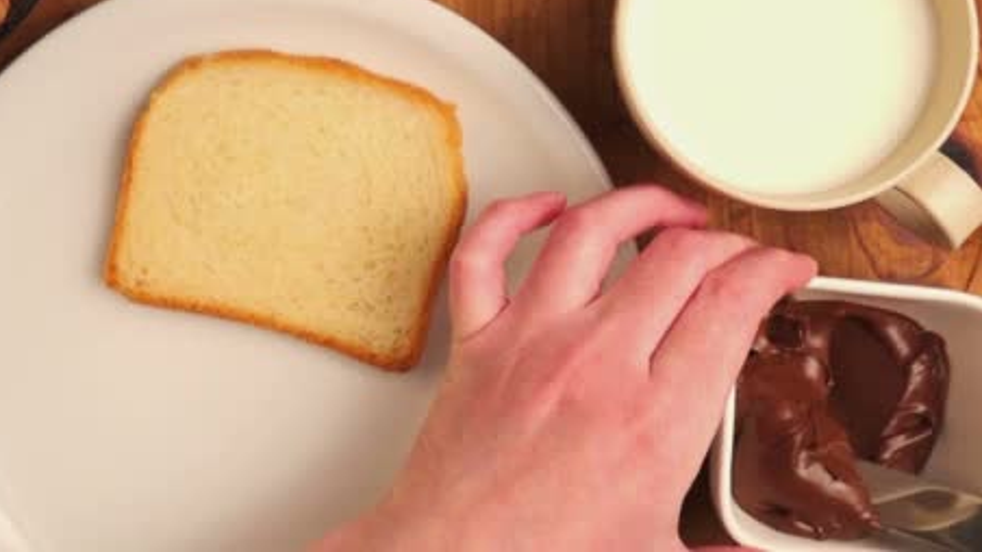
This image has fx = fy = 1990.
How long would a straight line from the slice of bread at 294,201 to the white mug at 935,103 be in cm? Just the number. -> 17.9
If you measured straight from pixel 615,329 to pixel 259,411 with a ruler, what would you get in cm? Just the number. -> 11.7
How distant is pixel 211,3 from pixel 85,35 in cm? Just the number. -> 3.7
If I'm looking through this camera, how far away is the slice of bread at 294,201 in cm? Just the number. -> 56.6
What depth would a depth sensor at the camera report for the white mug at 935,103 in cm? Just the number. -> 53.9
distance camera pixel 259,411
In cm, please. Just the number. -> 57.2
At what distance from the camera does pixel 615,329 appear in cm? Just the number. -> 51.1
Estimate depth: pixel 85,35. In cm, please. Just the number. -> 56.2
